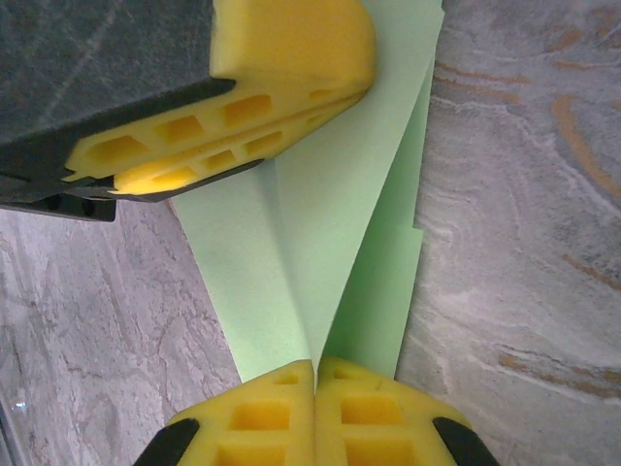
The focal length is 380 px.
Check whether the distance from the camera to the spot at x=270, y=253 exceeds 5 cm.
yes

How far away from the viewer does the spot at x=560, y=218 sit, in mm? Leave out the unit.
69

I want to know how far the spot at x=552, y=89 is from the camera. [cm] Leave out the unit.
7.1

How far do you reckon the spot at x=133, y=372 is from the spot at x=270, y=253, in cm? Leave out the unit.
9.0

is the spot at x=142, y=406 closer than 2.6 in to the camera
no

